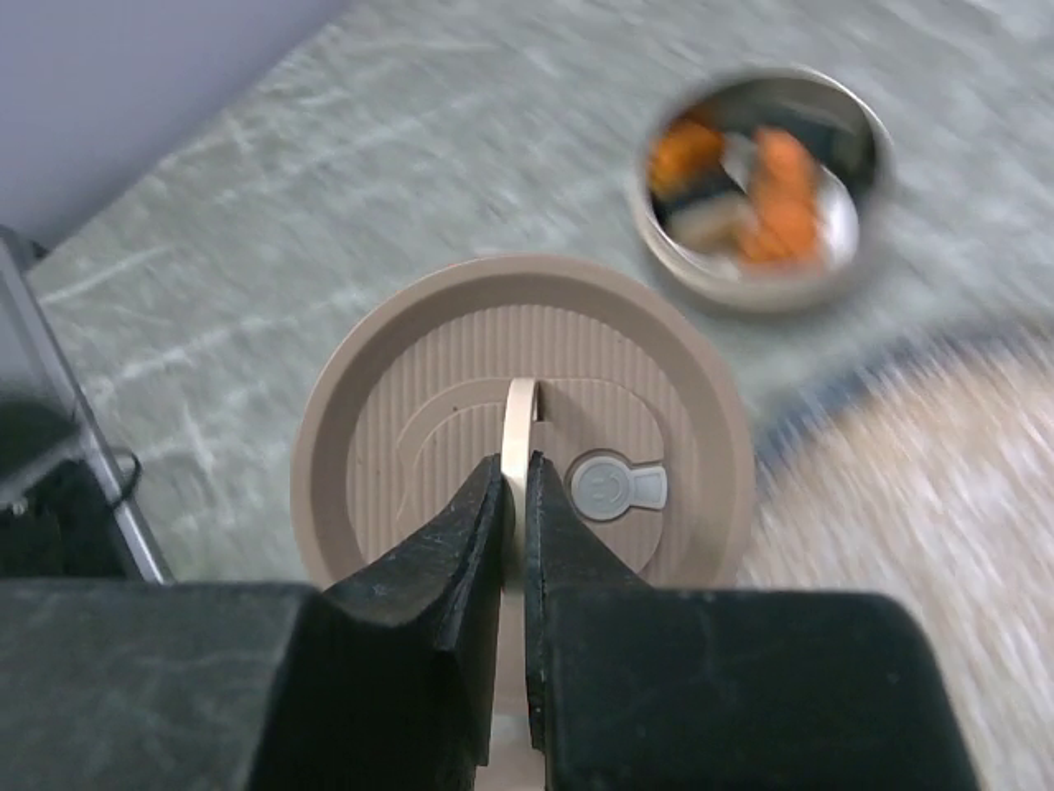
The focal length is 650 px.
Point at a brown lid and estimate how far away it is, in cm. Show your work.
Location: (638, 396)
Opposite edges: (303, 421), (745, 421)
Size in the image = 745 - 303 = 442 px
True size: about 10.9 cm
Distance from the camera = focal length * true size / size in the image = 650 * 10.9 / 442 = 16.0 cm
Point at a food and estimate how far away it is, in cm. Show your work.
Location: (781, 234)
Opposite edges: (750, 196), (816, 196)
Size in the image = 816 - 750 = 66 px
True size: about 2.9 cm
Distance from the camera = focal length * true size / size in the image = 650 * 2.9 / 66 = 28.6 cm
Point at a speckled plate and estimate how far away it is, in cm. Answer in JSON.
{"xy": [906, 473], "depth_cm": 28.9}
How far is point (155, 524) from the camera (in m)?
0.373
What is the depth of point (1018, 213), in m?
0.318
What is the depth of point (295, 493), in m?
0.160
